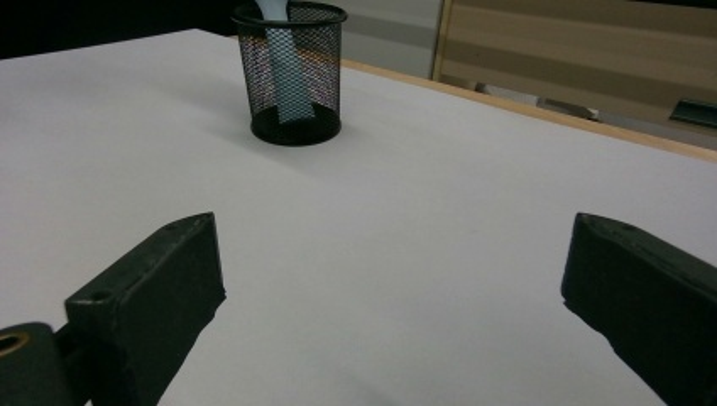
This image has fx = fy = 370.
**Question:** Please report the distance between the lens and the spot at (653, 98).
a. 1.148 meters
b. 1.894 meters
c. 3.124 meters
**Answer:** a. 1.148 meters

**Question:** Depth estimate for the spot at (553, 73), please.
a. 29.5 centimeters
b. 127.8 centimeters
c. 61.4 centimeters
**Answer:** b. 127.8 centimeters

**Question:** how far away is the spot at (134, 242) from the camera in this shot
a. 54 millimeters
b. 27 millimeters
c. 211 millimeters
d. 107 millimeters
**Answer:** c. 211 millimeters

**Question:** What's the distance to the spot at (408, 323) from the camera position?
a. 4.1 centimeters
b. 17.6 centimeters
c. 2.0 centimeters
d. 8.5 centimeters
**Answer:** b. 17.6 centimeters

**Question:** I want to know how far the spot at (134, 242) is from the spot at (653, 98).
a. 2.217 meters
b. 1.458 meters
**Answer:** b. 1.458 meters

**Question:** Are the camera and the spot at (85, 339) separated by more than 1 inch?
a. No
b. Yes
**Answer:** b. Yes

